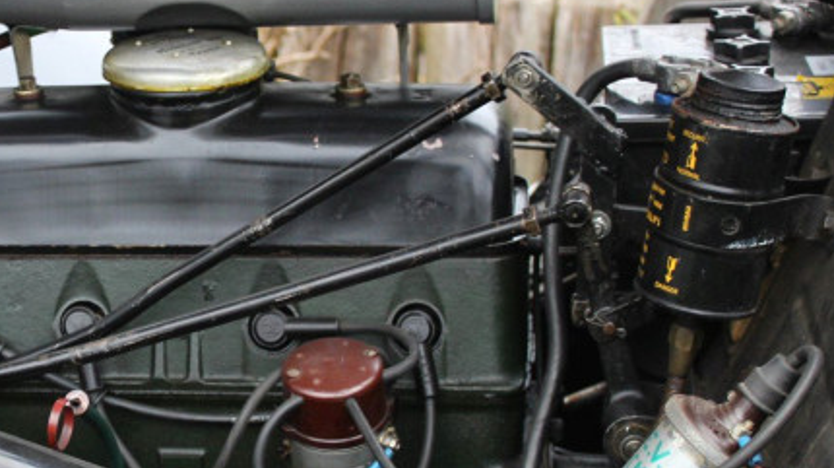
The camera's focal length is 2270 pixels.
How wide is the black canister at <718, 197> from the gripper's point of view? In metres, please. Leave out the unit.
0.08
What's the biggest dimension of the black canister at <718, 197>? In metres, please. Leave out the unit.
0.16
